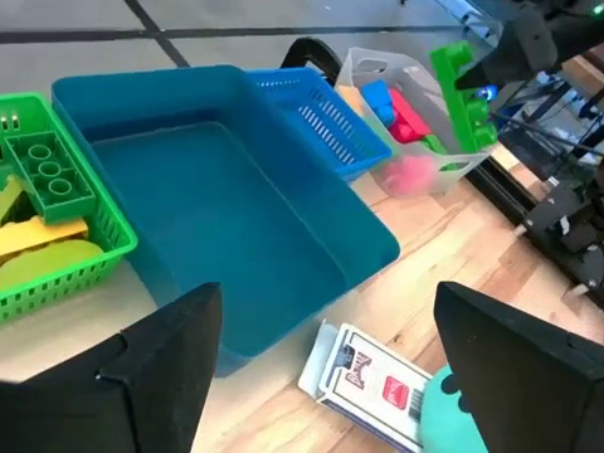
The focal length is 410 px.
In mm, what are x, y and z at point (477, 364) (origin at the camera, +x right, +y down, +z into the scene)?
(37, 29, 87)

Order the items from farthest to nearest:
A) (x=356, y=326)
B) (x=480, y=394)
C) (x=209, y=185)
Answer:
(x=209, y=185), (x=356, y=326), (x=480, y=394)

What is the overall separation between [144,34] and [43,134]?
2.021 m

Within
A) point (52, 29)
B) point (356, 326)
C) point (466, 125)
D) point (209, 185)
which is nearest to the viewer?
point (356, 326)

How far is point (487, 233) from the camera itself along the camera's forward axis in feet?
1.771

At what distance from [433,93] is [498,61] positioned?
0.166 meters

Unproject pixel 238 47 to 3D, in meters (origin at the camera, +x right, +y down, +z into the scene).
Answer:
(-0.355, -0.998, 2.265)

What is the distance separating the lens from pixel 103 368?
6.1 cm

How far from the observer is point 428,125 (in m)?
0.586

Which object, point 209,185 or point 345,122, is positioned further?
point 345,122

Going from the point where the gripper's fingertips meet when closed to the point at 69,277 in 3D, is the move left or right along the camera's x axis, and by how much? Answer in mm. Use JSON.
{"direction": "left", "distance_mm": 150}

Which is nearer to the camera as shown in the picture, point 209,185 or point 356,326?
point 356,326

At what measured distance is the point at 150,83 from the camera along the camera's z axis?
35.7 cm

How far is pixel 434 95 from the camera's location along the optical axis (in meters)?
0.575

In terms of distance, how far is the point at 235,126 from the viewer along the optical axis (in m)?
0.440

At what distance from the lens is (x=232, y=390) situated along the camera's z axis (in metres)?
0.283

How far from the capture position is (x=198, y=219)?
36.0cm

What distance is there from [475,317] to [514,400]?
0.018 m

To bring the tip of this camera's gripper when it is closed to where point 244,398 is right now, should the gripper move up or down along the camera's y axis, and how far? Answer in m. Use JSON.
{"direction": "down", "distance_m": 0.100}

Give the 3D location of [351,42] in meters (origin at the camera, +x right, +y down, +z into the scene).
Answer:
(0.353, -1.315, 2.909)

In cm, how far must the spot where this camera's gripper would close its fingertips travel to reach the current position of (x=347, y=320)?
26.2

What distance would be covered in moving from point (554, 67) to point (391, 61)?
0.261 meters

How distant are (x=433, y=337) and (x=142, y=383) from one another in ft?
1.218

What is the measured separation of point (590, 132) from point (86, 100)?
10.472ft

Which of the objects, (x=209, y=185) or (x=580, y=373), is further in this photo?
(x=209, y=185)

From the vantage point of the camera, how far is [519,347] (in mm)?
73

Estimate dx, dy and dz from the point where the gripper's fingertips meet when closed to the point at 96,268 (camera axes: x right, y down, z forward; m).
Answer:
(-0.140, 0.007, 0.147)
